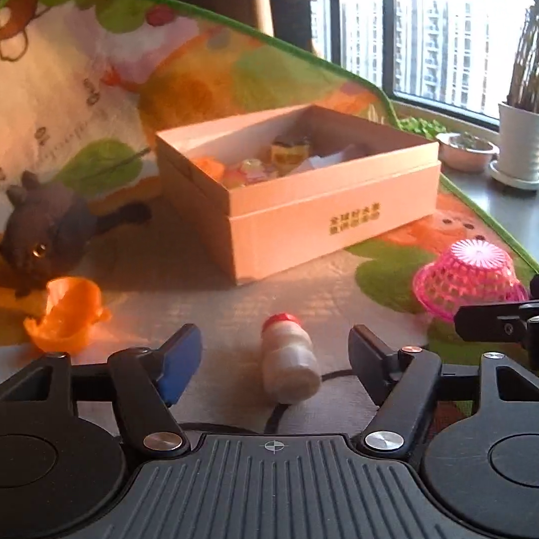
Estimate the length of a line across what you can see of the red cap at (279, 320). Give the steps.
Actual size ≈ 1.8 cm
Opposite edges: (263, 323), (298, 318)
Size in the image = √((298 - 263)² + (323 - 318)²) = 35 px
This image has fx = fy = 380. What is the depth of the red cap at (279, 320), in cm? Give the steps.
Distance from the camera = focal length × actual size / size in the image = 380 × 1.8 / 35 = 19.5 cm
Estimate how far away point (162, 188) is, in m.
0.387
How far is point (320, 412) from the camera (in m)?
0.162
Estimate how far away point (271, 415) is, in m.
0.162
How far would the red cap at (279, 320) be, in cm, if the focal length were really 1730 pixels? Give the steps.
Distance from the camera = focal length × actual size / size in the image = 1730 × 1.8 / 35 = 89.0 cm
